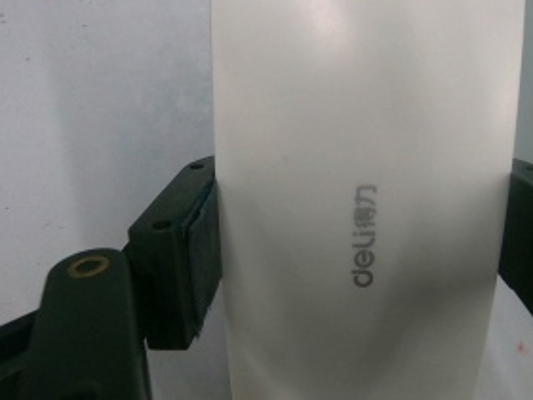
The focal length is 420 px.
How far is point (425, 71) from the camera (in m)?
0.080
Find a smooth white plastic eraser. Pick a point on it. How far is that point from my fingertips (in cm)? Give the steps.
Where the fingertips would meet: at (357, 195), depth: about 11.2 cm
Smooth white plastic eraser: at (366, 31), depth: about 7.8 cm
Ahead = object depth - fingertip depth = 7.8 - 11.2 = -3.4 cm
Right of the fingertips: about -0.1 cm
Down from the fingertips: about -3.3 cm
Total distance = sqrt(ahead^2 + right^2 + down^2) = sqrt((-3.4)^2 + (-0.1)^2 + (-3.3)^2) = 4.7 cm
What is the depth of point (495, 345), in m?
0.162
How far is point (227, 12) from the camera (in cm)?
7.8
